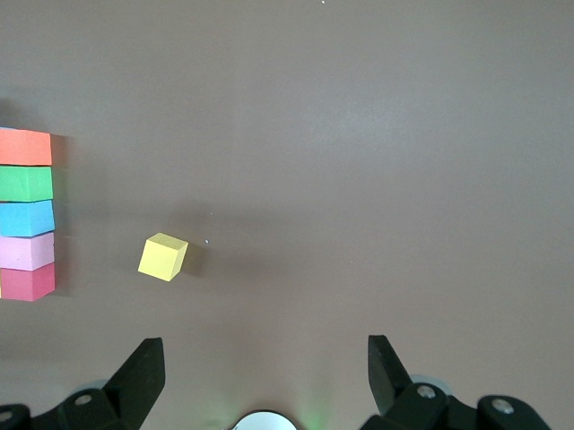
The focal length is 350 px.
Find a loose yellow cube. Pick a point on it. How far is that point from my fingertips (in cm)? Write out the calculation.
Where the fingertips would meet: pixel (266, 342), depth ≈ 16.4 cm
Loose yellow cube: pixel (162, 258), depth ≈ 61.3 cm
Forward = object depth - fingertip depth = 61.3 - 16.4 = 44.9 cm
Right of the fingertips ≈ -21.3 cm
Down from the fingertips ≈ 1.5 cm
Distance = √(forward² + right² + down²) = √(44.9² + (-21.3)² + 1.5²) = 49.7 cm
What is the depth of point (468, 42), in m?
0.59
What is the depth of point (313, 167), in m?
0.64
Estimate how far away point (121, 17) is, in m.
0.61
